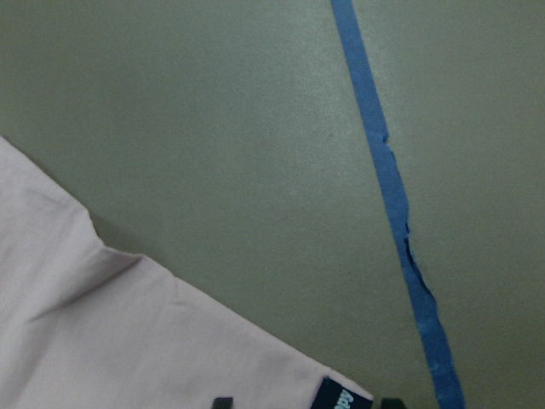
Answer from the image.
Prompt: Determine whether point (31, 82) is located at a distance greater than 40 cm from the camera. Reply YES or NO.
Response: NO.

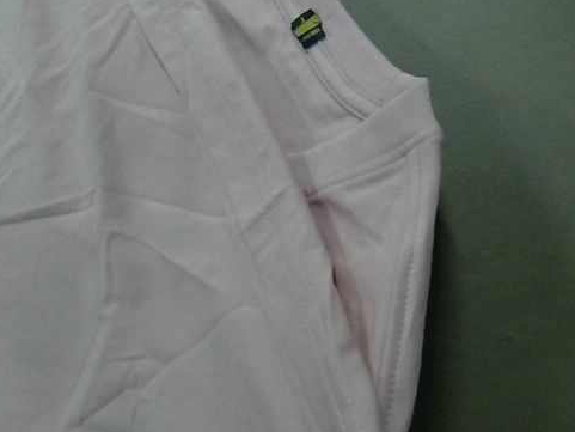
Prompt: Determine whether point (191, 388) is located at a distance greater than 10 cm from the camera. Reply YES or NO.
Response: YES.

